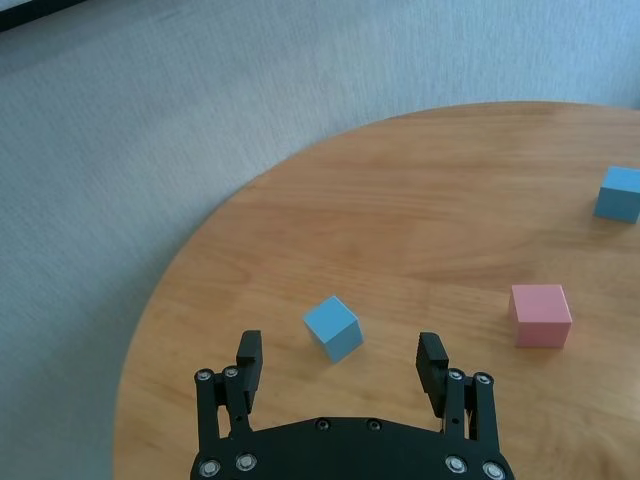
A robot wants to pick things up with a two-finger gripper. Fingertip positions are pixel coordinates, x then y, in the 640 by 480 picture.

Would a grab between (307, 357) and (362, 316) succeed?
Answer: Yes

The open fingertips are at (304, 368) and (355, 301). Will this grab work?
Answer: Yes

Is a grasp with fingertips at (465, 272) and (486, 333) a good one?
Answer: No

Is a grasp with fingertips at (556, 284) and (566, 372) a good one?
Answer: Yes

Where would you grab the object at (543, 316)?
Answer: [[493, 322], [580, 324]]

